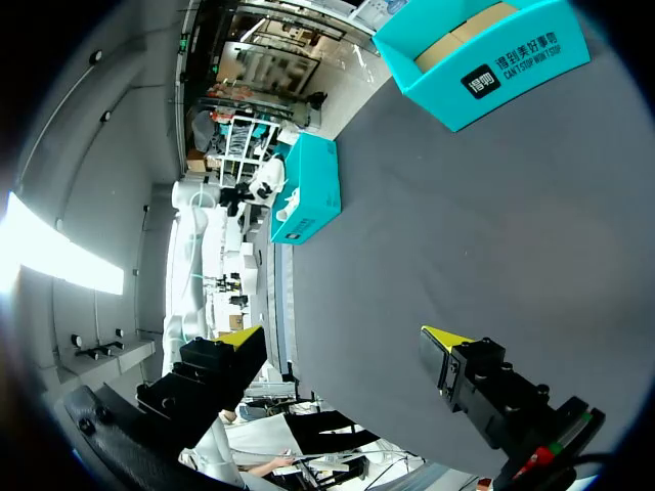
Given point x=242, y=306 and point x=466, y=145, return the one closer to the camera.
Point x=466, y=145.
how far away is point x=374, y=258 from the camera in this shot
0.508 m.
Identify the one closer to the camera: point x=372, y=306 or point x=490, y=237.
Point x=490, y=237.
